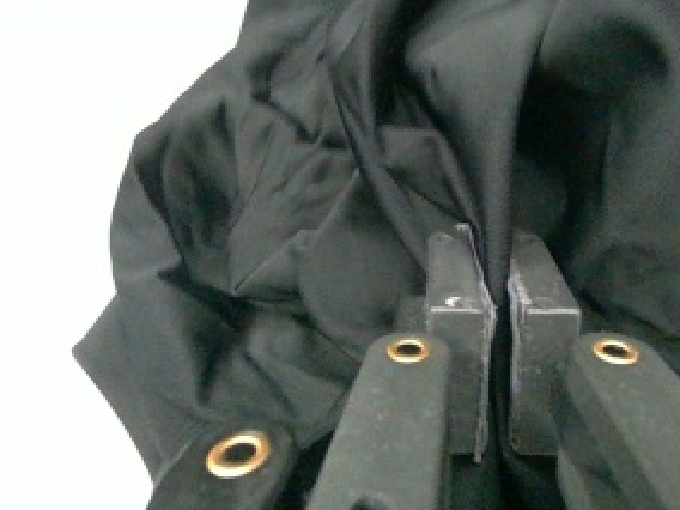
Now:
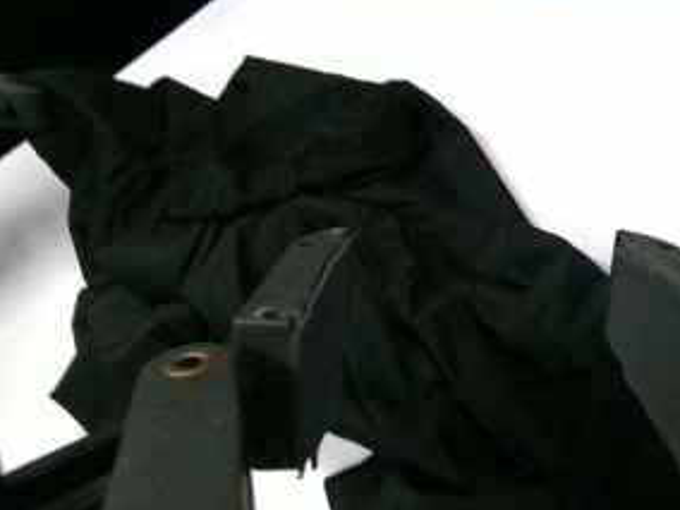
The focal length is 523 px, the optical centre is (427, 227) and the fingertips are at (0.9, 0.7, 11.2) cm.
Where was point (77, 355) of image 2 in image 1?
[114, 297]
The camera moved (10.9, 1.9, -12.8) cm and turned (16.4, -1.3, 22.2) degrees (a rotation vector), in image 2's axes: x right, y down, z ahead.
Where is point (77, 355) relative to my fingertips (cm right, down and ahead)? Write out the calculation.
Same point in image 1: (114, 297)
Lens distortion: small
Without the rotation = (114, 297) rotated by (-16.4, 1.3, -22.2) degrees = (179, 583)
Disparity in y = 583 - 355 = 228 px
Pixels from centre = 583 - 227 = 356 px
Depth = (focal length * move down - pixels from centre * move ahead) / disparity = (523 * 1.9 - 356 * (-12.8)) / 228 = (993.7 - (-4556.8)) / 228 = 5550.5 / 228 = 24.3 cm
Right of the camera ~ -16.5 cm
Down from the camera ~ 6.1 cm
Offset = (right, down, depth) - fingertips = (-16.5, 6.1, 24.3) - (0.9, 0.7, 11.2) = (-17.4, 5.4, 13.1) cm
Between the fingers? no
